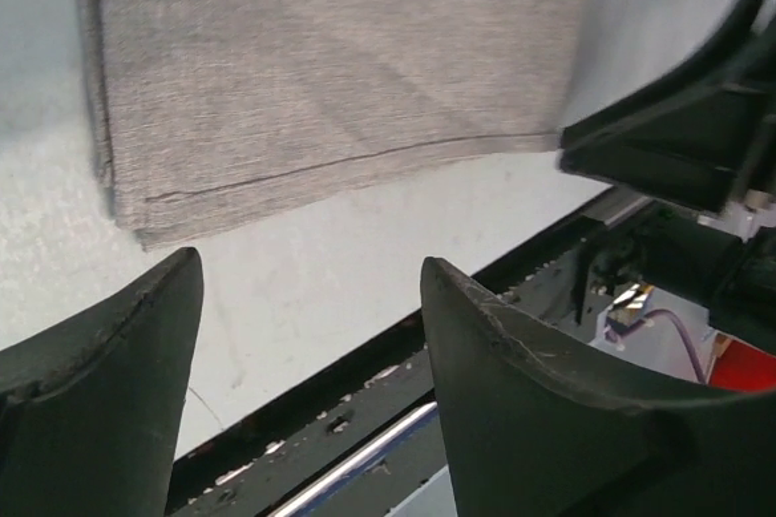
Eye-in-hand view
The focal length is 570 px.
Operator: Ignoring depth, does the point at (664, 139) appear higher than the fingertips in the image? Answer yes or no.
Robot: yes
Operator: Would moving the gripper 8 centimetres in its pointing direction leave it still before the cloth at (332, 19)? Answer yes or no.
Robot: yes
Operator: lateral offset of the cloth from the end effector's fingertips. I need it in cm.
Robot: right: 1.0 centimetres
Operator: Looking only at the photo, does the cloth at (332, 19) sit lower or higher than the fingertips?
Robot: higher
